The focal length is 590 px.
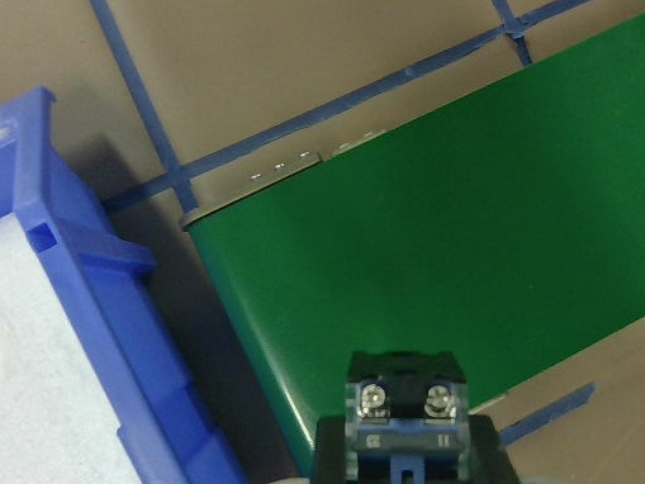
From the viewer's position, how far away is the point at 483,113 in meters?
0.31

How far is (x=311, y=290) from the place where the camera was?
0.30 metres

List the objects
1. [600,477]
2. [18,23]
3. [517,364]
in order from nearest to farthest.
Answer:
1. [517,364]
2. [600,477]
3. [18,23]

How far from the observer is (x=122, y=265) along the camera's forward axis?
0.31 metres

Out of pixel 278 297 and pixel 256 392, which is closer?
pixel 278 297

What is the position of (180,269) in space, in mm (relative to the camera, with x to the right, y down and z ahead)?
(-89, 17, 375)

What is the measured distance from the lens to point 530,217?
306mm

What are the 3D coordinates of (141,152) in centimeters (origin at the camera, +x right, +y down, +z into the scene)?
(-11.5, -5.7, 38.3)

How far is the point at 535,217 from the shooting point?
306 millimetres

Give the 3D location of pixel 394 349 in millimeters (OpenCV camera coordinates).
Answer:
(37, 55, 298)

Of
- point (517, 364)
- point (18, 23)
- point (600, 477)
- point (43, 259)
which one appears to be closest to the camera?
point (43, 259)

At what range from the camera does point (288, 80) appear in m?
0.39

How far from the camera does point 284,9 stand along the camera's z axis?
1.294 feet

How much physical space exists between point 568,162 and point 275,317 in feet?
0.58

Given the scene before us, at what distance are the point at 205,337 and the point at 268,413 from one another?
61 mm

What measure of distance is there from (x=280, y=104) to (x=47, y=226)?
7.40 inches

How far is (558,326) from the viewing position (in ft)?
0.98

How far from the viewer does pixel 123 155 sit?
0.38 metres

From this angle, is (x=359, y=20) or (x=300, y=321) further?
(x=359, y=20)

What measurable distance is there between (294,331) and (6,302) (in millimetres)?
170

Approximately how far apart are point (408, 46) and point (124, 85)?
0.19 meters

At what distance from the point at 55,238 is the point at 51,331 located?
0.388 feet

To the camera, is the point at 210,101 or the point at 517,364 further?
the point at 210,101
